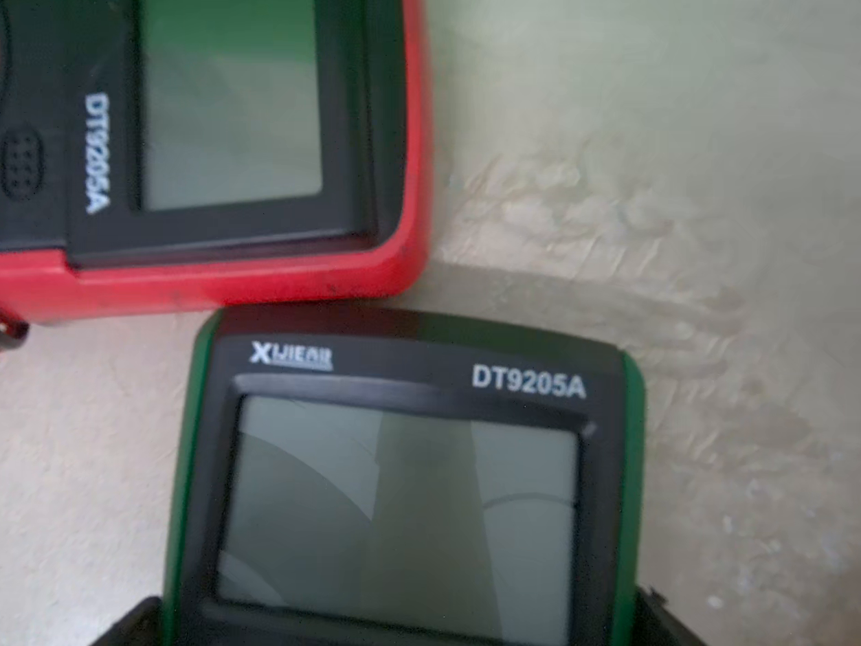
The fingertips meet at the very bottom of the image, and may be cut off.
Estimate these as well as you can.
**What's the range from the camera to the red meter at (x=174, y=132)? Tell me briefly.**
84 mm, roughly.

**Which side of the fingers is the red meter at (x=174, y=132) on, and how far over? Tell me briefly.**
Maybe 41 mm to the left.

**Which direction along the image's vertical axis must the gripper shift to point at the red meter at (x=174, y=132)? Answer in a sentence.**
Move the hand up.

